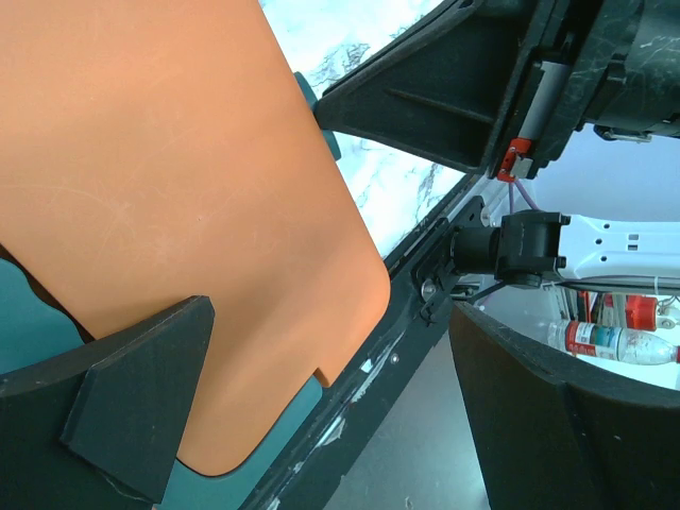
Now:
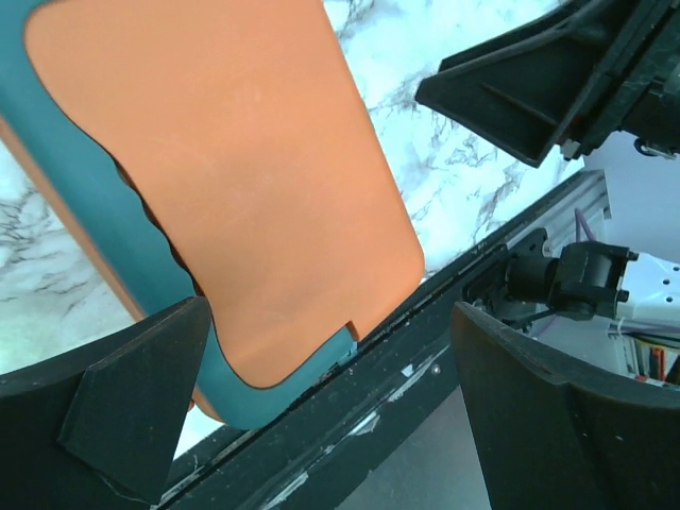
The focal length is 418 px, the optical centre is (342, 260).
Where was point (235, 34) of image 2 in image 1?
[115, 27]
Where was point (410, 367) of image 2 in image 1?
[369, 361]
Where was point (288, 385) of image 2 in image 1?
[255, 463]
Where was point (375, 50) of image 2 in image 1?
[292, 22]
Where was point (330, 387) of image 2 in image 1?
hidden
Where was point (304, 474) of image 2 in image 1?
[275, 500]
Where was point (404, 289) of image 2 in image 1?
[370, 314]
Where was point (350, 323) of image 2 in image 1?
[317, 371]
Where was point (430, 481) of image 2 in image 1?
[401, 468]
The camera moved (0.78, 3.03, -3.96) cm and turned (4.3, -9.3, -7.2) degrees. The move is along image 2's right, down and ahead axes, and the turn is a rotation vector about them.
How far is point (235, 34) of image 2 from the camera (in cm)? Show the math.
Match in image 1: (115, 27)
Lens distortion: small
Without the rotation = (115, 27) rotated by (-4.3, 9.3, 7.2) degrees = (228, 60)
Shift in y = 60 − 34 = 26 px
Pixels from centre = 60 − 260 = -200 px
Depth = (focal length × move down − pixels from centre × move ahead) / shift = (418 × 3.03 − (-200) × (-3.96)) / 26 = (1266.54 − 792) / 26 = 474.54 / 26 = 18.3 cm
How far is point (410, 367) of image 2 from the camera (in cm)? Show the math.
Match in image 1: (369, 361)
Lens distortion: small
Without the rotation = (369, 361) rotated by (-4.3, 9.3, 7.2) degrees = (424, 405)
Shift in y = 405 − 367 = 38 px
Pixels from centre = 405 − 260 = 145 px
Depth = (focal length × move down − pixels from centre × move ahead) / shift = (418 × 3.03 − 145 × (-3.96)) / 38 = (1266.54 − (-574.2)) / 38 = 1840.74 / 38 = 48.4 cm
